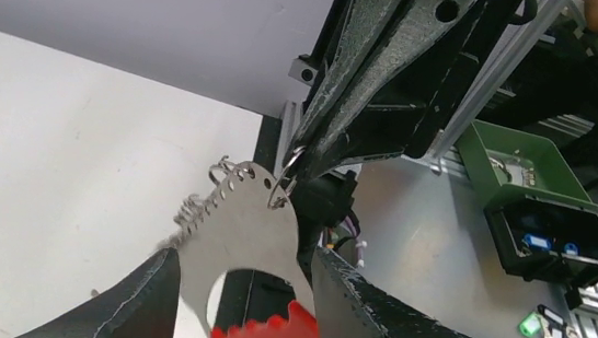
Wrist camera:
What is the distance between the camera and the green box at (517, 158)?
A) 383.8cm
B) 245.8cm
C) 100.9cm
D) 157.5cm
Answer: C
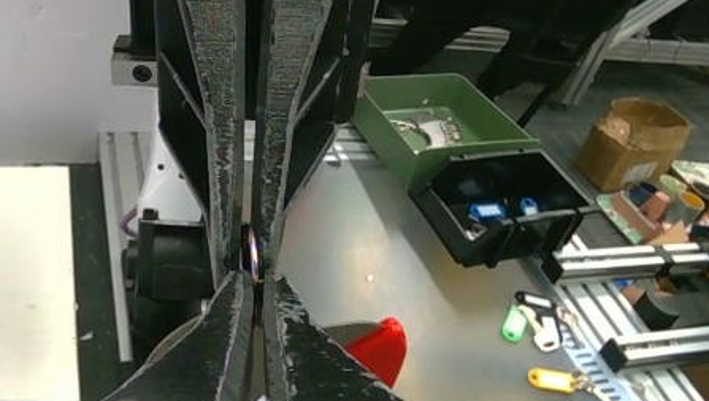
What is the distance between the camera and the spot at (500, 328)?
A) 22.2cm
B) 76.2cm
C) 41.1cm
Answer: B
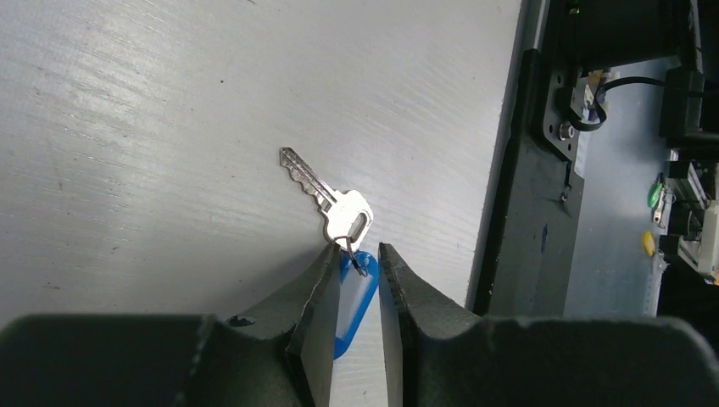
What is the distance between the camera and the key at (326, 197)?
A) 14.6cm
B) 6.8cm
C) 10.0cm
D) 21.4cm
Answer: A
